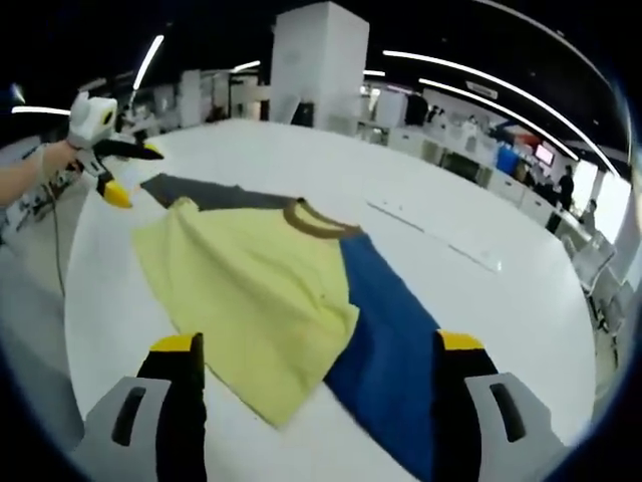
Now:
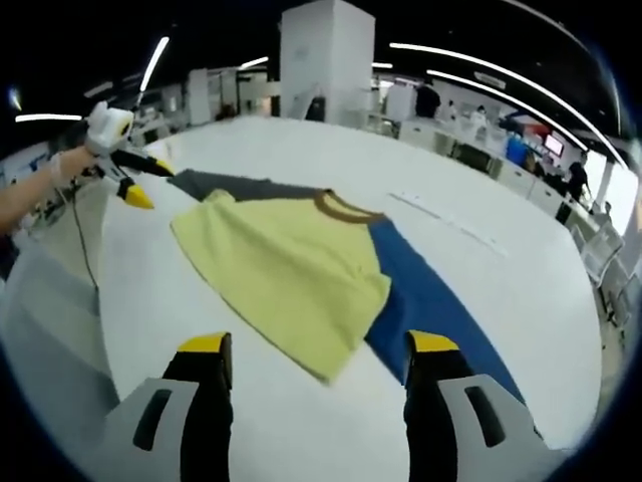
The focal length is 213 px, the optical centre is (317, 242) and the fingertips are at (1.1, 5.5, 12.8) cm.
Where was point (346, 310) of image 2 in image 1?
[305, 344]
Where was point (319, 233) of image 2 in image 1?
[283, 250]
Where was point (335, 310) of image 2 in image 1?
[292, 344]
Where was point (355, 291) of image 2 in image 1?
[317, 321]
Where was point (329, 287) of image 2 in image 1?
[287, 315]
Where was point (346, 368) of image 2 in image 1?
[301, 413]
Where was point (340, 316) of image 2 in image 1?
[297, 352]
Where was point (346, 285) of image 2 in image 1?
[307, 313]
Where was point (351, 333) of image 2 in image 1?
[308, 373]
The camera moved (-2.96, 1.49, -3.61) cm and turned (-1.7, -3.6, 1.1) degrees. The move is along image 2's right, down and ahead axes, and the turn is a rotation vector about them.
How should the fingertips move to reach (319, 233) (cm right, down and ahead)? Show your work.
Match in image 1: (283, 250)
Lens distortion: small
With the camera's turn undone = (283, 250) rotated by (1.7, 3.6, -1.1) degrees = (297, 244)
Parallax in x = 297 - 319 = -22 px
Pixels from centre = 297 - 317 = -20 px
Depth = (focal length * move right - pixels from centre * move ahead) / parallax = (213 * (-2.96) - (-20) * (-3.61)) / (-22) = (-630.48 - 72.2) / (-22) = -702.68 / (-22) = 31.9 cm
Right of the camera = (x - centre x) * depth / focal length = (319 - 317) * 31.9 / 213 = 0.3 cm
Down from the camera = (y - centre y) * depth / focal length = (233 - 242) * 31.9 / 213 = -1.3 cm
From the fingertips = (right, down, depth) - fingertips = (0.3, -1.3, 31.9) - (1.1, 5.5, 12.8) = (-0.8, -6.8, 19.1) cm
Between the fingers? no
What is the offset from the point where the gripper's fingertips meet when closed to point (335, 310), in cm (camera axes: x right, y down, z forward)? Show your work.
Match in image 1: (292, 344)
Lens distortion: too large to triangulate
Depth: about 20.8 cm
Right of the camera: about 1.9 cm
Down from the camera: about 7.0 cm
From the fingertips = (right, down, depth) - fingertips = (1.9, 7.0, 20.8) - (1.1, 5.5, 12.8) = (0.8, 1.5, 8.0) cm
Between the fingers? no
